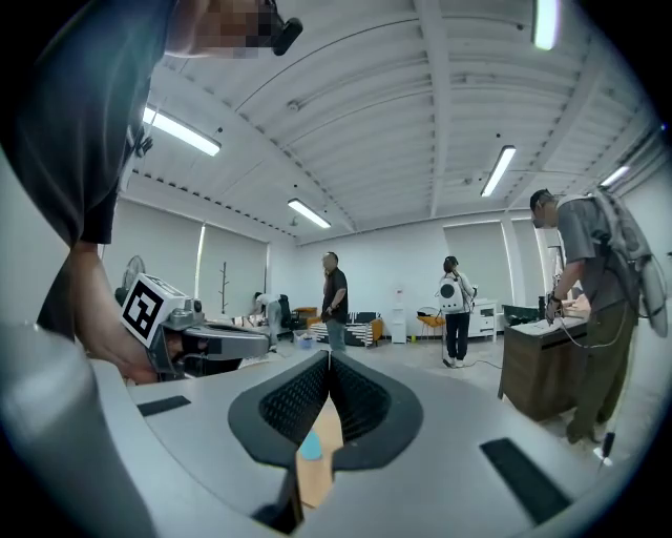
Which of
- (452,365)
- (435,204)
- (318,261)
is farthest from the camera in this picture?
(318,261)

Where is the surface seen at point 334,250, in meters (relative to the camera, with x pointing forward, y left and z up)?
(4.010, 0.005, 0.557)

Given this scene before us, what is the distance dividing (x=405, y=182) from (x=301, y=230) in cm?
270.4

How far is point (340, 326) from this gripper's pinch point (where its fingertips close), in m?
1.749

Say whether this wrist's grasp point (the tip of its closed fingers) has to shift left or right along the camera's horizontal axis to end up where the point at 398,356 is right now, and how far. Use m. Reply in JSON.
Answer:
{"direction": "right", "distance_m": 1.013}

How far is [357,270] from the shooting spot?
3686mm

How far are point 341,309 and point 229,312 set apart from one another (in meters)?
2.430

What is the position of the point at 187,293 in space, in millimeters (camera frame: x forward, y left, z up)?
(2137, 2540, -367)

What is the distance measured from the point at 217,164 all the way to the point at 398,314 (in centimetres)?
389.4

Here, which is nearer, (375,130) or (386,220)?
(375,130)

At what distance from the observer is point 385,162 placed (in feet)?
6.048

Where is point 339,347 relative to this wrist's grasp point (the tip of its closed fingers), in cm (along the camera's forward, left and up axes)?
(163.7, -6.6, -82.0)

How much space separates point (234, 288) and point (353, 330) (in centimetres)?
254.1

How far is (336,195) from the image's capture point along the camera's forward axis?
2610mm

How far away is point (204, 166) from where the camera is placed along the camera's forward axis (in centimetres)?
153.1

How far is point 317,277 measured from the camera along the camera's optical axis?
13.473ft

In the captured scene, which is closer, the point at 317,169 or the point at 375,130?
the point at 375,130

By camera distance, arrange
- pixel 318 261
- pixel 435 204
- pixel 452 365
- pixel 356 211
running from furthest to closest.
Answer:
pixel 318 261 → pixel 356 211 → pixel 435 204 → pixel 452 365

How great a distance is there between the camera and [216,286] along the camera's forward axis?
2.601 meters

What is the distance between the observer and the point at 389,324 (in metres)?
3.233

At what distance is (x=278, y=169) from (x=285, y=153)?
0.313 meters

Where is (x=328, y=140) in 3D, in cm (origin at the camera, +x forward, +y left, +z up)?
(150.8, 7.4, 151.9)

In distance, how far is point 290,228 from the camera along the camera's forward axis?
383.3 cm

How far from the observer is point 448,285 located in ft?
5.515

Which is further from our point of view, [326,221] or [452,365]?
[326,221]

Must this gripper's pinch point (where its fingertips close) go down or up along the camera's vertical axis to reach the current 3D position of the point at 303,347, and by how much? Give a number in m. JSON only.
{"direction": "down", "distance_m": 1.359}

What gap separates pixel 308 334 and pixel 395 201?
3070 millimetres
